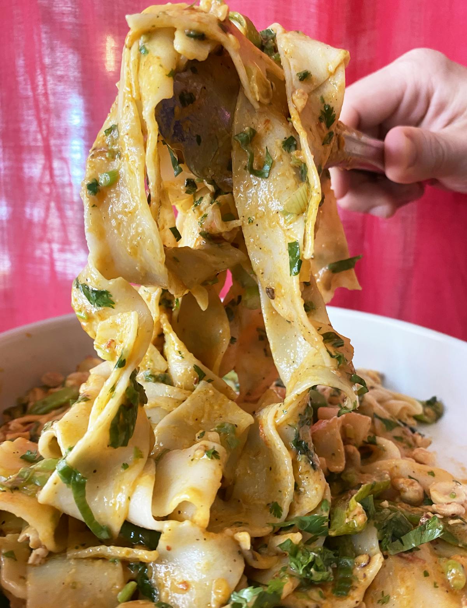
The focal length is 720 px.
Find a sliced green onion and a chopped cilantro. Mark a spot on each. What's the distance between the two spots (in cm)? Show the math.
Sliced green onion: pixel (81, 498), depth ≈ 28.0 cm
Chopped cilantro: pixel (246, 147), depth ≈ 28.5 cm
Difference in the image plane ≈ 15.1 cm
Depth difference = 28.5 − 28.0 = 0.5 cm
Straight-line distance = √(difference in the image plane² + depth difference²) = √(15.1² + 0.5²) = 15.1 cm
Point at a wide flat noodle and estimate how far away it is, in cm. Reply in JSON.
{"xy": [312, 106], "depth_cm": 28.9}
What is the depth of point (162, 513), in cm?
28.1
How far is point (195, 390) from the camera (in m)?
0.328
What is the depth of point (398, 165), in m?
0.405
